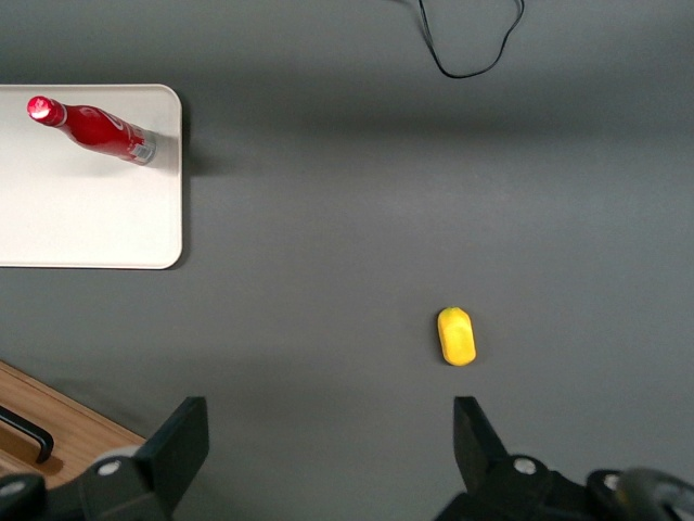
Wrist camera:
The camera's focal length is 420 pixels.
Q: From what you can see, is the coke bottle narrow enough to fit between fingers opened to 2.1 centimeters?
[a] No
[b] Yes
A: a
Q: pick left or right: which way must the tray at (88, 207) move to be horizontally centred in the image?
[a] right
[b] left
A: a
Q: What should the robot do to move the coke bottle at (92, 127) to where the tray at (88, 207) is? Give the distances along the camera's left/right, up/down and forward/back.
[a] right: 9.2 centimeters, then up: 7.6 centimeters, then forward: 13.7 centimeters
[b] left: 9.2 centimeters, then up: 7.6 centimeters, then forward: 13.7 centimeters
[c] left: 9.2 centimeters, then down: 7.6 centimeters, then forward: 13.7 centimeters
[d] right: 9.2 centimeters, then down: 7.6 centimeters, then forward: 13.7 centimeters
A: c
